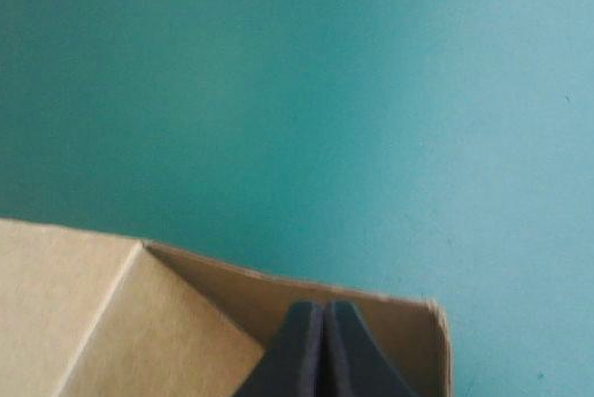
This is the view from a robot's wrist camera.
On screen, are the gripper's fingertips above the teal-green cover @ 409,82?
No

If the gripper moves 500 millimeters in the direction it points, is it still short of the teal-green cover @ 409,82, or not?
No

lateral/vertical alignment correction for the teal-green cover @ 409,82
Right: 64 millimeters; up: 5 millimeters

